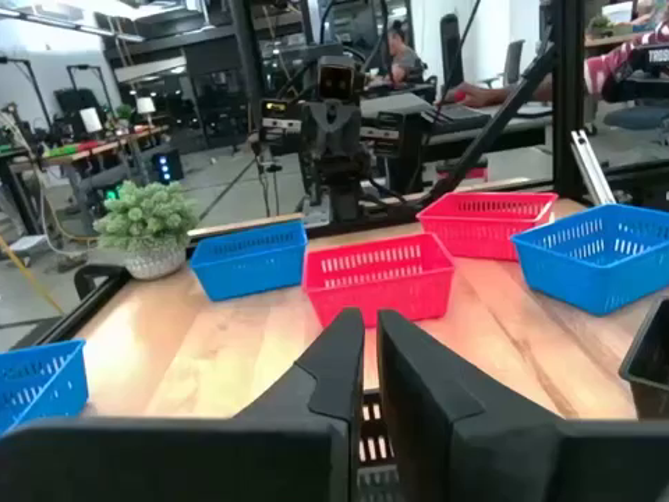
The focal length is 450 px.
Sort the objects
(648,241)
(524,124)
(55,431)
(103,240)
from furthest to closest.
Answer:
(524,124), (103,240), (648,241), (55,431)

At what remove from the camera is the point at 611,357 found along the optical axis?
35.6 centimetres

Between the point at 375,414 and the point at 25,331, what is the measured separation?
3.002 m

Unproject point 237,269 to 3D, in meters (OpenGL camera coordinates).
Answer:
(-0.124, -0.024, -0.573)

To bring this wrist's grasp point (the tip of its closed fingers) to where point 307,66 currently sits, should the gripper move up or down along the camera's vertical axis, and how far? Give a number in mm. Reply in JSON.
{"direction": "up", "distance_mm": 272}

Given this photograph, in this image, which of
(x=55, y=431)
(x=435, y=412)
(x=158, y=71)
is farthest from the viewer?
(x=158, y=71)

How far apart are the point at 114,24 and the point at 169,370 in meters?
4.509

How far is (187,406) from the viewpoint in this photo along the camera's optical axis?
1.278ft

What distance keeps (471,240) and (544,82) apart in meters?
0.377

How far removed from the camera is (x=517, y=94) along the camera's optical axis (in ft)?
2.298

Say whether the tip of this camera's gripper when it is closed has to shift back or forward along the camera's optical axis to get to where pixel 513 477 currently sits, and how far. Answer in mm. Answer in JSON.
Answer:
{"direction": "back", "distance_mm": 67}

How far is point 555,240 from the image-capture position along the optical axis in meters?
0.510

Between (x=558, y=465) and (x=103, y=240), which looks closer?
(x=558, y=465)

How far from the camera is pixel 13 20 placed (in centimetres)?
378.4

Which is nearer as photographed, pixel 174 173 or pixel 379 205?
pixel 379 205

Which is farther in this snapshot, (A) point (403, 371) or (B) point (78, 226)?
(B) point (78, 226)

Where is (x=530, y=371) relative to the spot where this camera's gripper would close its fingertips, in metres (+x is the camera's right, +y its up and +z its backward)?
(0.146, -0.075, -0.247)

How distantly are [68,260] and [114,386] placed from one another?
12.790 ft

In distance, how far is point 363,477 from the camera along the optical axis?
28.2cm

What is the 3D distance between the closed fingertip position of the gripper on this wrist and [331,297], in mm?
334

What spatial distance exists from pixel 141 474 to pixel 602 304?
451 mm

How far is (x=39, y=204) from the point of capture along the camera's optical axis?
3.746 metres

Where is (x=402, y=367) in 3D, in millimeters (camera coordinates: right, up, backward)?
(12, -21, -80)

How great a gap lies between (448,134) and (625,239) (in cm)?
65.6

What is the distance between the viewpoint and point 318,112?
0.557 meters

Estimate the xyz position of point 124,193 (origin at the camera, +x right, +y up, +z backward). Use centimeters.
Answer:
(-31.4, 8.7, -66.8)

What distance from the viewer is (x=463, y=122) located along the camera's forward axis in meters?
1.106
